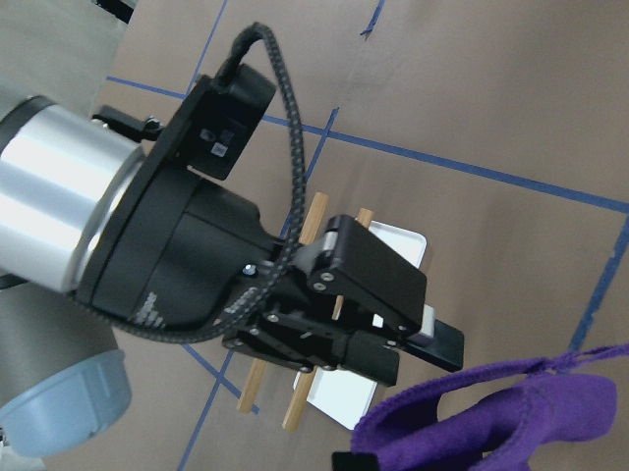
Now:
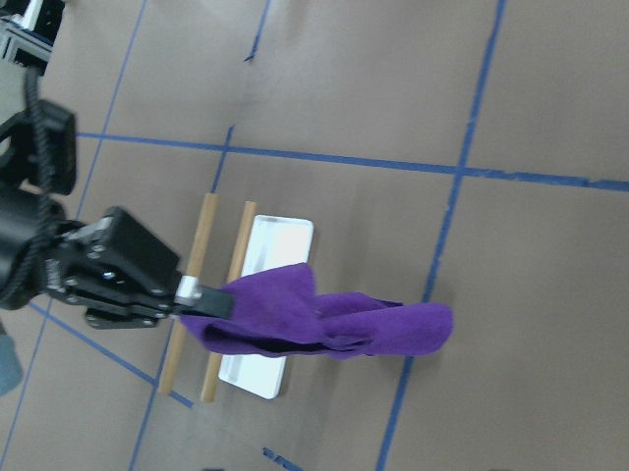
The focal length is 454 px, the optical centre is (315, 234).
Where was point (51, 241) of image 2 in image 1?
moved
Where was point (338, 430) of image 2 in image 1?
out of view
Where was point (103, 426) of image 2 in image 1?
[158, 407]
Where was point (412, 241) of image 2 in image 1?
[557, 286]
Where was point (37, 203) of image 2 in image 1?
moved
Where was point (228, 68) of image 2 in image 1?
[338, 40]
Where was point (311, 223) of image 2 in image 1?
[423, 238]
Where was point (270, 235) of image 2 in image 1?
hidden
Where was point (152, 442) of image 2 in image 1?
[210, 438]
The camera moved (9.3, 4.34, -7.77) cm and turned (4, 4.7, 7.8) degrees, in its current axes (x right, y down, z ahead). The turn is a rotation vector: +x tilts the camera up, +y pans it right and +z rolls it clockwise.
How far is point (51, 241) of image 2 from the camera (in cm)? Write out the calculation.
Same point in image 1: it moved, so can't triangulate
Depth ≈ 26.8 cm
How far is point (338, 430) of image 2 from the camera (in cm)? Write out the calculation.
Same point in image 1: out of view, so can't triangulate
Depth ≈ 54.2 cm
